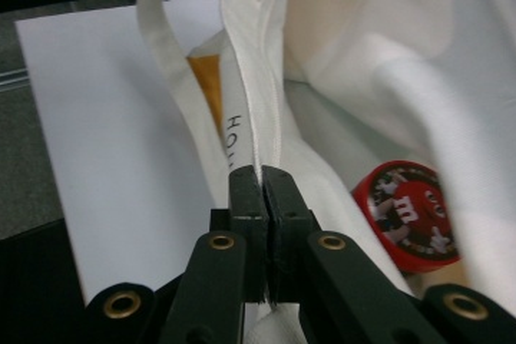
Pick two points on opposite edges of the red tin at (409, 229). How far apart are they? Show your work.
Physical size ~ 6.4 cm
Edges: (387, 162), (423, 272)
Size in the image = sqrt((423 - 387)**2 + (272 - 162)**2) = 116 px
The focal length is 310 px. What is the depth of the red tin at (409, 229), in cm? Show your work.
Distance = focal length * physical size / size in the image = 310 * 6.4 / 116 = 17.1 cm
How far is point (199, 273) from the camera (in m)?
0.063
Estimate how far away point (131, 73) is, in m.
0.301
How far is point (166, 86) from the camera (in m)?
0.298
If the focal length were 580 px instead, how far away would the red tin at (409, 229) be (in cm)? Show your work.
Distance = focal length * physical size / size in the image = 580 * 6.4 / 116 = 32.0 cm
